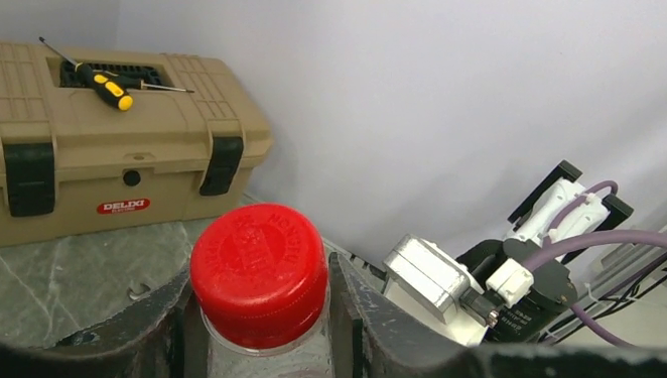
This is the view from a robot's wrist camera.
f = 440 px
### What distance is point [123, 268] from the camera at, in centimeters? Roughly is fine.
63 cm

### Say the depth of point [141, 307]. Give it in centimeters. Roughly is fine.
9 cm

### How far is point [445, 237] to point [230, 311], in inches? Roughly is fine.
31 in

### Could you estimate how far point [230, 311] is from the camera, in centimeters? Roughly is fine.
9 cm

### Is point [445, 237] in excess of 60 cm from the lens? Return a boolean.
true

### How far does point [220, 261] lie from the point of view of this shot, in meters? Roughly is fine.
0.10 m

